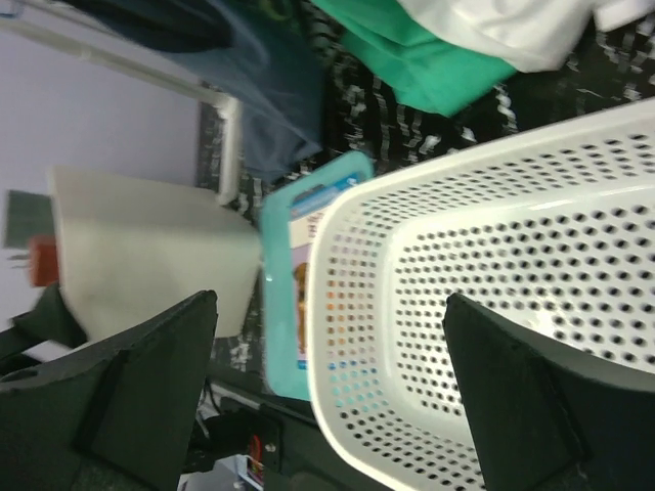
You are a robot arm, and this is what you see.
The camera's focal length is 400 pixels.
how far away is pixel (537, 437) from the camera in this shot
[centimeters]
About 8.2 cm.
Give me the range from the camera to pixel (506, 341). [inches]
About 3.8 in.
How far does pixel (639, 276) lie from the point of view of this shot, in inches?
About 10.2 in.
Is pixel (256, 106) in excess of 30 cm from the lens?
Yes.
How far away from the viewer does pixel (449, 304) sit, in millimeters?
About 144 mm.
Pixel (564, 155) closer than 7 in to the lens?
No.
